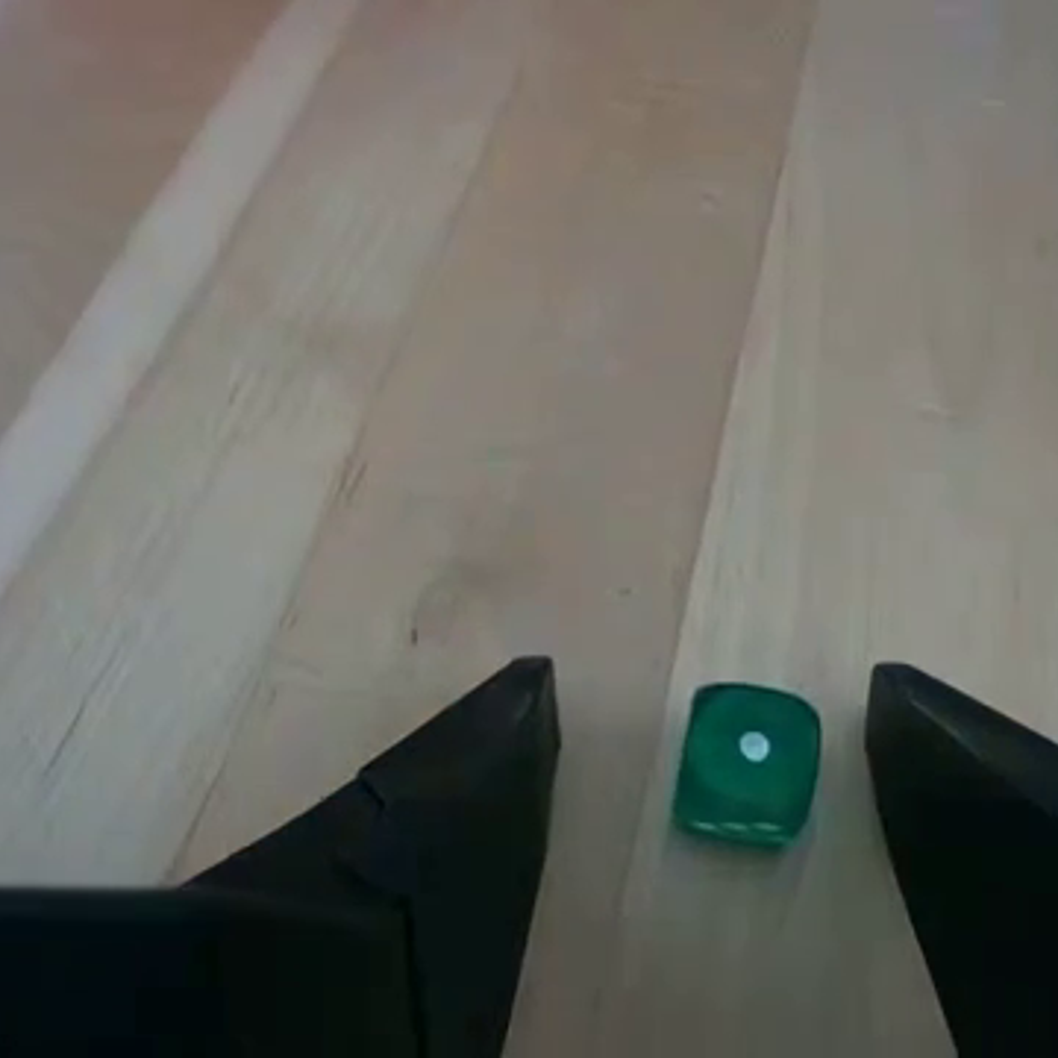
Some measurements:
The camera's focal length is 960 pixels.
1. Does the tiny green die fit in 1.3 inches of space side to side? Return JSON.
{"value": true}
